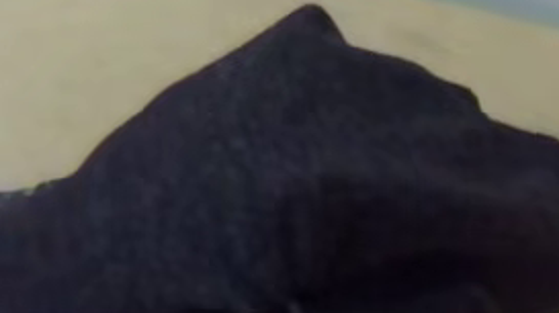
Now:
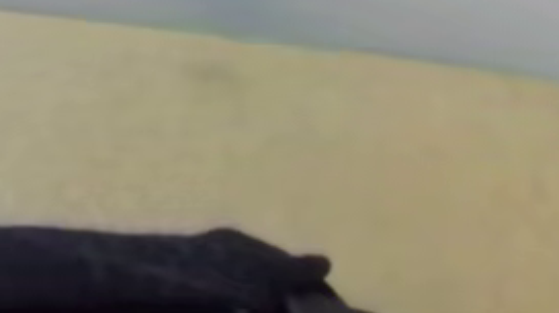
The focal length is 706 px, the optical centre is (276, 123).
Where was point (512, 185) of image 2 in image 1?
out of view
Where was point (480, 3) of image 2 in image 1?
out of view
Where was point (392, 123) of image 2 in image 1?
out of view
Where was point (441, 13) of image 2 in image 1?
out of view
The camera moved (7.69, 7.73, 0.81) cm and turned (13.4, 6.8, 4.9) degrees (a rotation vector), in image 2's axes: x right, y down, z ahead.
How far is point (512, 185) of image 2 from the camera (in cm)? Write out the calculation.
In image 1: out of view, so can't triangulate
Estimated depth: about 40.8 cm
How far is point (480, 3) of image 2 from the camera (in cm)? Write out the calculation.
In image 1: out of view, so can't triangulate
Estimated depth: about 53.8 cm
